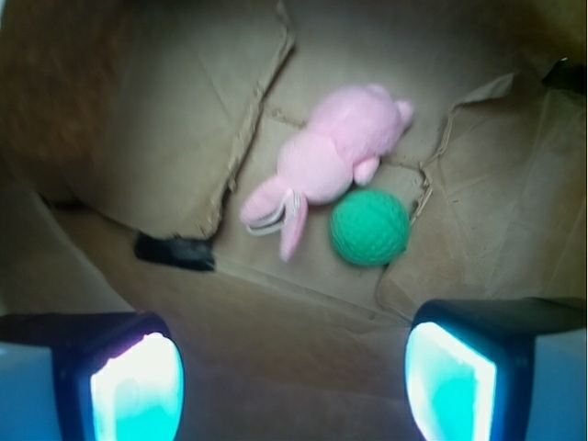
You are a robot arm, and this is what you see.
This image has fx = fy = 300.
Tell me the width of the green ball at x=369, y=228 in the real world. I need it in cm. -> 3.8
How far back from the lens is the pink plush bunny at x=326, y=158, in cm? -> 13.7
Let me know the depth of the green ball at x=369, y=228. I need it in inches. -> 5.5
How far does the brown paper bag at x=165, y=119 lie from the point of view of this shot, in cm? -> 17.8
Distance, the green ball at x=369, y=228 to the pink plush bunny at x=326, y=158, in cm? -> 3.8
